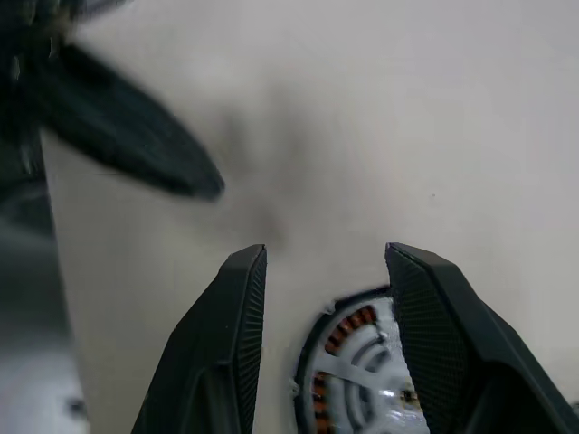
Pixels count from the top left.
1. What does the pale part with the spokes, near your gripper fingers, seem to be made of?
It seems to be made mostly of metal.
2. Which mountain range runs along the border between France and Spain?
The Pyrenees
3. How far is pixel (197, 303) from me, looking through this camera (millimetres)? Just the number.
71
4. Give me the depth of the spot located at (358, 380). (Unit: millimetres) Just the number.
141
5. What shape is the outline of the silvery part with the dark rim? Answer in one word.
Round
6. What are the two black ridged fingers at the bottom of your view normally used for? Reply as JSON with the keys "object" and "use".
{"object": "gripper fingers", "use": "grasping and holding things"}
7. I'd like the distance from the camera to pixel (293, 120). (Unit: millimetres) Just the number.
200
